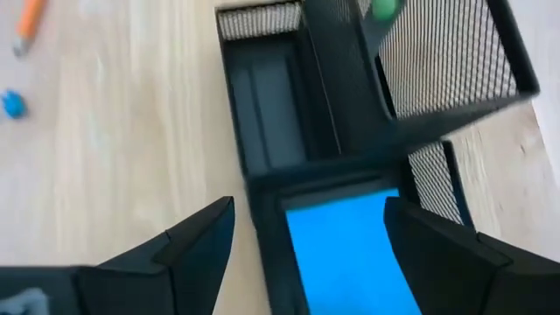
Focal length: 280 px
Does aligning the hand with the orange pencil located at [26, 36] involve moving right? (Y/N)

N

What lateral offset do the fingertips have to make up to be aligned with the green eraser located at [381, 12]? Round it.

4 cm to the right.

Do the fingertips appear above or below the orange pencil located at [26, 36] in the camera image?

In the camera image, the fingertips are below the orange pencil located at [26, 36].

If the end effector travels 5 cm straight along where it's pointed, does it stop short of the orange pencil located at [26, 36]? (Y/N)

Y

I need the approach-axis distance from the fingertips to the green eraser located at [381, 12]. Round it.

Close to 5 cm.

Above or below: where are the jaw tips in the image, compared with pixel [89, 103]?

In the image, the jaw tips are below pixel [89, 103].

